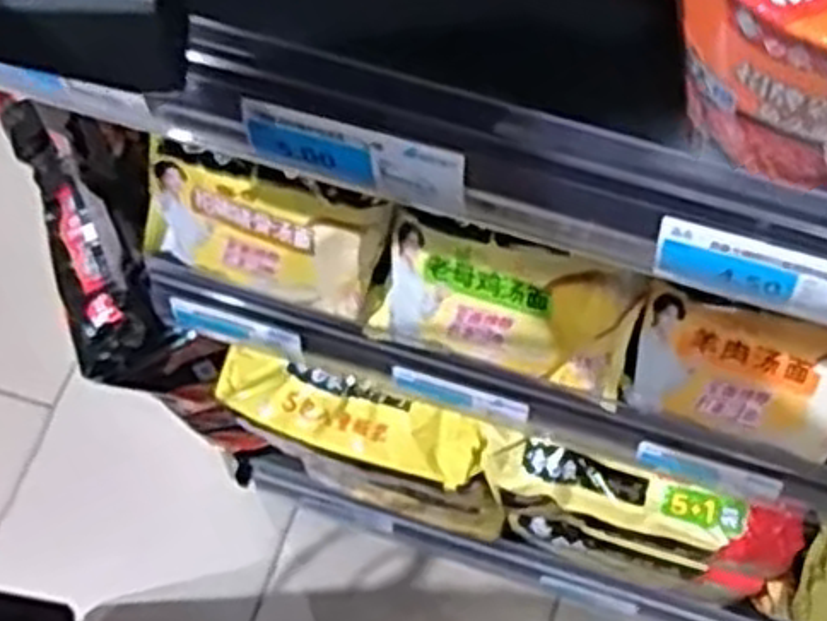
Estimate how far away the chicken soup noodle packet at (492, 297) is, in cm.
68.1
